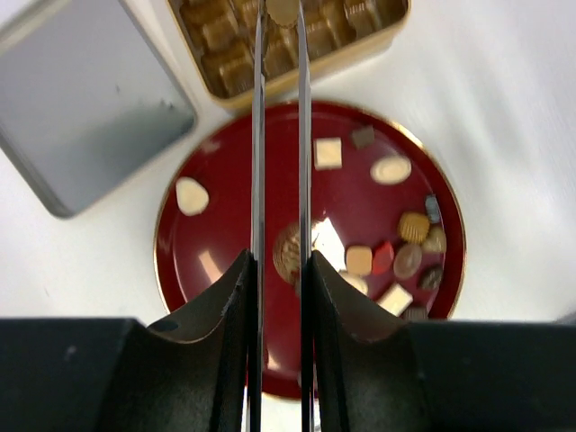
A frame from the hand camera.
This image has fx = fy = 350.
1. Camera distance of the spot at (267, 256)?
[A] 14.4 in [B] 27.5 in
A
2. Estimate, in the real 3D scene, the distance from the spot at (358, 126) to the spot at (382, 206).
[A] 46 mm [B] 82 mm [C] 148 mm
B
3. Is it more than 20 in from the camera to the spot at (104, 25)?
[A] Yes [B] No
B
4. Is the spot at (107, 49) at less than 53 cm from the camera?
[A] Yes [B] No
A
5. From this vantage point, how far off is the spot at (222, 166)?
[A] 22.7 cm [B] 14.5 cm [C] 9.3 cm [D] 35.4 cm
D
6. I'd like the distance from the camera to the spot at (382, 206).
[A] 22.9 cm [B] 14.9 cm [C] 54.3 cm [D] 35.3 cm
D
